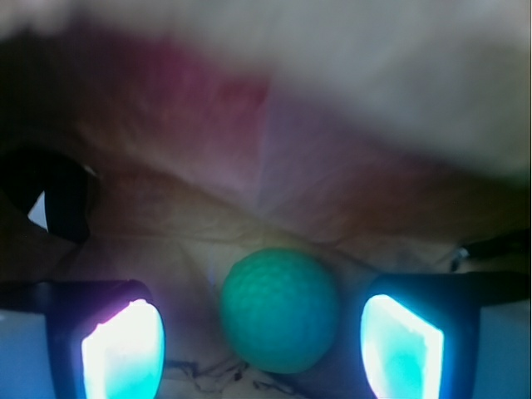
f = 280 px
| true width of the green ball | 3.6 cm. |
